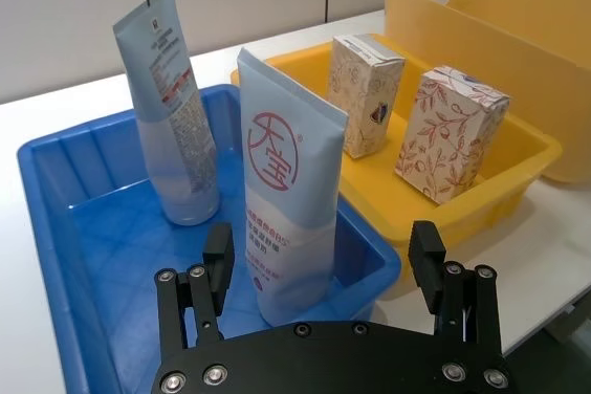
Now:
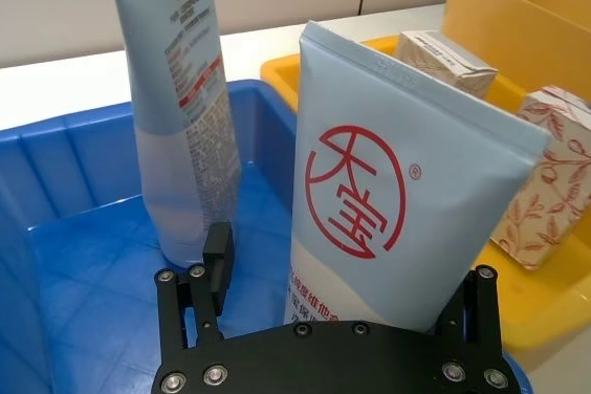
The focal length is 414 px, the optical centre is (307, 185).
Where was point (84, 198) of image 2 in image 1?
[107, 183]
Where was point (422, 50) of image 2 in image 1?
[348, 49]
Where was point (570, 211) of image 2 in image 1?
[461, 157]
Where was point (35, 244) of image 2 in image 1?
[75, 218]
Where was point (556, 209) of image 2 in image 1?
[453, 157]
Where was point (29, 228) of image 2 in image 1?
[70, 207]
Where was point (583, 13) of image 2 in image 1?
[509, 3]
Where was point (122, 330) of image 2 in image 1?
[140, 268]
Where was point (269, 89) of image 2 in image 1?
[235, 90]
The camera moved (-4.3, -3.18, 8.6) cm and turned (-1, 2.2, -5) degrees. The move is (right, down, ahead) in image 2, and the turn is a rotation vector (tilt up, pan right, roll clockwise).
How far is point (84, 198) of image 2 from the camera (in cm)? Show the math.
Match in image 1: (107, 183)
Lens distortion: small
Without the rotation = (107, 183) rotated by (1, -2.2, 5) degrees = (88, 157)
Parallax in y = 157 - 198 = -41 px
Pixels from centre = 157 - 185 = -28 px
Depth = (focal length · move down - pixels from centre · move ahead) / parallax = (414 · (-3.18) - (-28) · 8.6) / (-41) = (-1316.52 - (-240.8)) / (-41) = -1075.72 / (-41) = 26.2 cm
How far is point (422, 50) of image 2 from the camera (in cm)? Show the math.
Match in image 1: (348, 49)
Lens distortion: small
Without the rotation = (348, 49) rotated by (1, -2.2, 5) degrees = (344, 45)
Parallax in x = 344 - 422 = -78 px
Pixels from centre = 344 - 307 = 37 px
Depth = (focal length · move right - pixels from centre · move ahead) / parallax = (414 · (-4.3) - 37 · 8.6) / (-78) = (-1780.2 - 318.2) / (-78) = -2098.4 / (-78) = 26.9 cm
